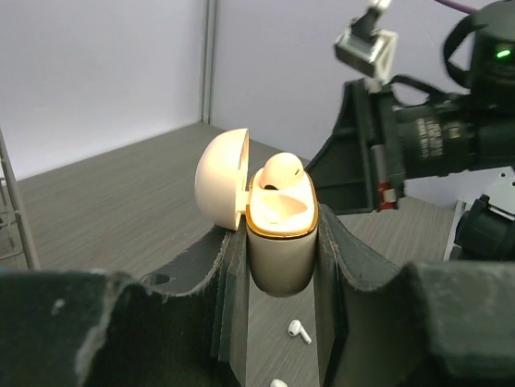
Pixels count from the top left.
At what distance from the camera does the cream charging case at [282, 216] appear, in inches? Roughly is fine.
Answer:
about 4 inches
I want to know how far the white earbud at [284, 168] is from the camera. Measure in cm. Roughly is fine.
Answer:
about 13 centimeters
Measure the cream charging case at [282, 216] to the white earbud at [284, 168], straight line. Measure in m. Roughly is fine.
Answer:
about 0.02 meters
